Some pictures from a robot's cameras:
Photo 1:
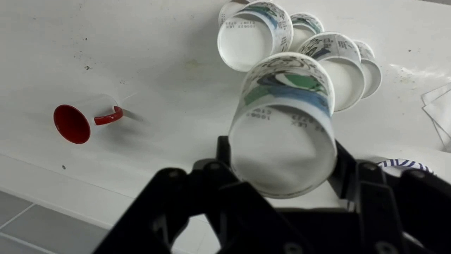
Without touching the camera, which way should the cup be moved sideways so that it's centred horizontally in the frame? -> right
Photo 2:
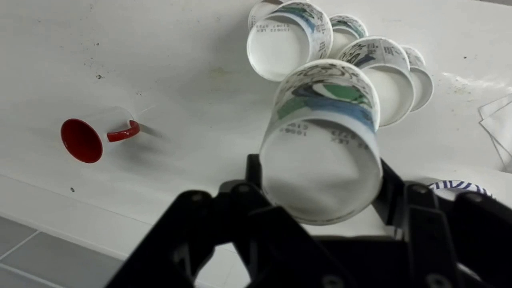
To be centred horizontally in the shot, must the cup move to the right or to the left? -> right
